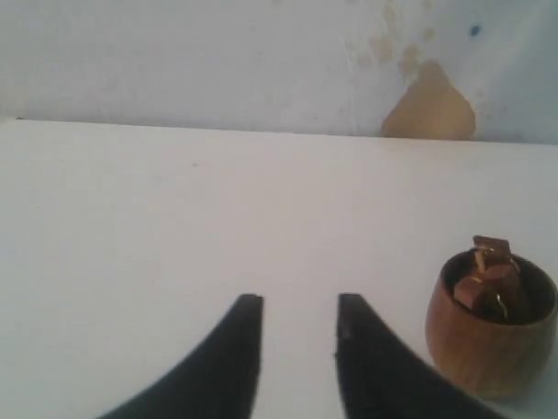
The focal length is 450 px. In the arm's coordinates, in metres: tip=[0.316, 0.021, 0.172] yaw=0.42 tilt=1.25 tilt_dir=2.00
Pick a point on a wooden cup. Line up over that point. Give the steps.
Wooden cup: pixel (492, 329)
Where the gripper would land: below the image
Offset right in the image ~ 0.101 m
Offset up in the image ~ 0.073 m
Image right, in the arm's axes = (cos(yaw), sin(yaw)) = (cos(0.42), sin(0.42)) = (0.913, 0.408)
Image up, in the arm's axes = (-sin(yaw), cos(yaw)) = (-0.408, 0.913)
Move = offset right * image right + offset up * image up = 0.101 * (0.913, 0.408) + 0.073 * (-0.408, 0.913) = (0.062, 0.108) m
Target = tip + move = (0.316, 0.021) + (0.062, 0.108) = (0.378, 0.129) m
Length of the move = sqrt(0.062**2 + 0.108**2) = 0.125 m
Lined up before the move (within 0.02 m)? 0.125 >= 0.02, so no
